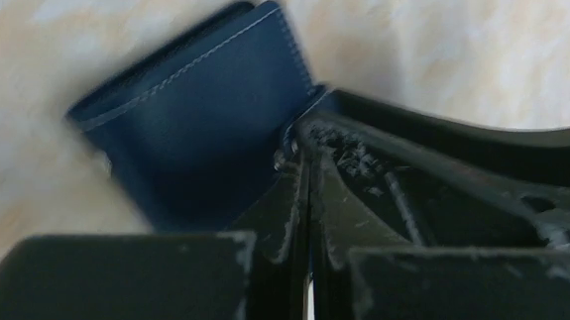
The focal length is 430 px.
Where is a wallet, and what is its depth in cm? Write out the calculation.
Position in the image: (186, 119)
Edges: (122, 185), (303, 58)
Apparent span = √((303 − 122)² + (185 − 58)²) = 221 px
Physical span ≈ 7.4 cm
Distance from the camera = focal length × physical span ÷ apparent span = 430 × 7.4 ÷ 221 = 14.4 cm
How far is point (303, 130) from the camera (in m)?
0.153
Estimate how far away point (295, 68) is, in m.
0.156
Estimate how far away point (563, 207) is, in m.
0.123
